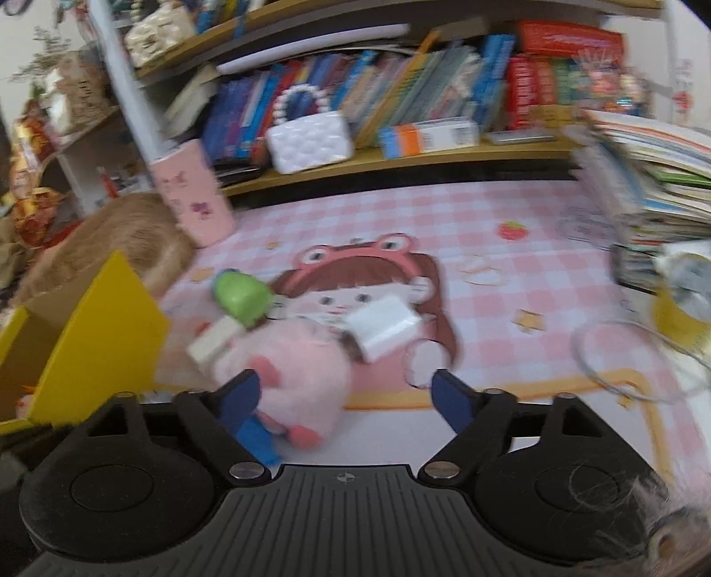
What's the z-distance of the pink plush near (x=302, y=367) from the camera? -> 7.7 inches from the camera.
Can the hand, opened 0.8 inches, get around the green toy near (x=245, y=297)? Write 1 for yes and 0 for no. -> 0
Give me the range from the camera to the green toy near (x=245, y=297). -> The green toy near (x=245, y=297) sits about 12.3 inches away.
